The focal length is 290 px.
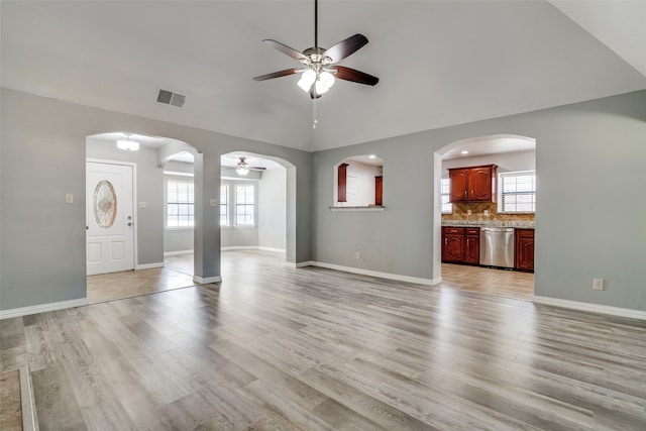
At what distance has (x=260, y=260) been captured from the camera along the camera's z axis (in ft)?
25.1

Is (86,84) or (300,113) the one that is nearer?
(86,84)

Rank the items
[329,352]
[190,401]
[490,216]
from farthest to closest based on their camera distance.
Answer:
[490,216] → [329,352] → [190,401]

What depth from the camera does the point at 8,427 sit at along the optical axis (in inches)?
64.4

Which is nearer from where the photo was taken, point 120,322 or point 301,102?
point 120,322

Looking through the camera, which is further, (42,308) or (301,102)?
(301,102)

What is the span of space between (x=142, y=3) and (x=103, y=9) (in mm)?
389

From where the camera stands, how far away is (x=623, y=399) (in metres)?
1.92

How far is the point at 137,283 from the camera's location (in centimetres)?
515

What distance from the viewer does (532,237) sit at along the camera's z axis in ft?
20.1

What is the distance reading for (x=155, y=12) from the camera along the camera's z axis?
318cm

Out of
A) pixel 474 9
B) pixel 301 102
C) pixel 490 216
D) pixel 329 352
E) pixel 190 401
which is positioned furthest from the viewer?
pixel 490 216

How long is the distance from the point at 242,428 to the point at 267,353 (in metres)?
0.88

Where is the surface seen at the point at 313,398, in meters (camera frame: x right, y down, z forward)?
(-0.06, 1.22, 1.93)

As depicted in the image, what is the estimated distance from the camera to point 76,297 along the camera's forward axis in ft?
12.6

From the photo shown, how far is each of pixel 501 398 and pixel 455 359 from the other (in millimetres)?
507

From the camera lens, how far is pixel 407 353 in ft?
8.32

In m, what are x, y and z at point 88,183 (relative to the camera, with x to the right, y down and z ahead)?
(-4.73, -0.65, 5.84)

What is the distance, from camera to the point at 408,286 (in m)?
4.98

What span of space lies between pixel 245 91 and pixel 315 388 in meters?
4.23

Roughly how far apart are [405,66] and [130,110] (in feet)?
13.0

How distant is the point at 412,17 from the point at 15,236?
5.38 m

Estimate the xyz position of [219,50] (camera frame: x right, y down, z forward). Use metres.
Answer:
(-1.36, -2.17, 3.81)
